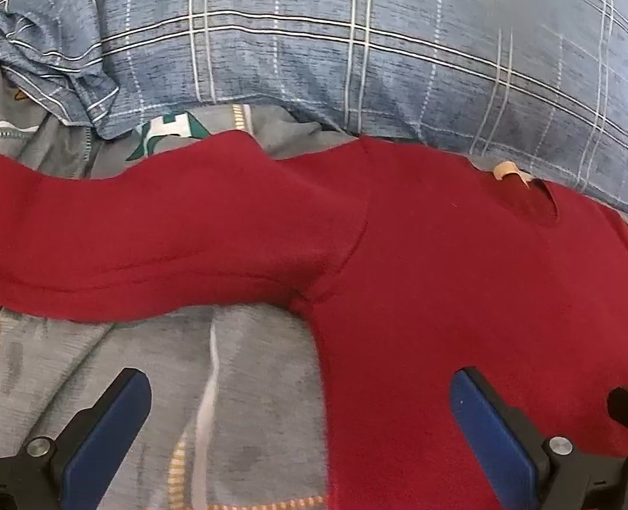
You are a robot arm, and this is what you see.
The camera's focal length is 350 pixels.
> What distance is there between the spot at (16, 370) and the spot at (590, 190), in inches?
22.6 inches
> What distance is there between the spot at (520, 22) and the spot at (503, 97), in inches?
3.6 inches
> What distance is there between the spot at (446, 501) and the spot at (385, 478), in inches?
1.2 inches
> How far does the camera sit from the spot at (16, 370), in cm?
13.7 centimetres
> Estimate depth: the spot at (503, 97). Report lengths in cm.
30.3 centimetres
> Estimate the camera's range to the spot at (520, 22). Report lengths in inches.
10.4 inches
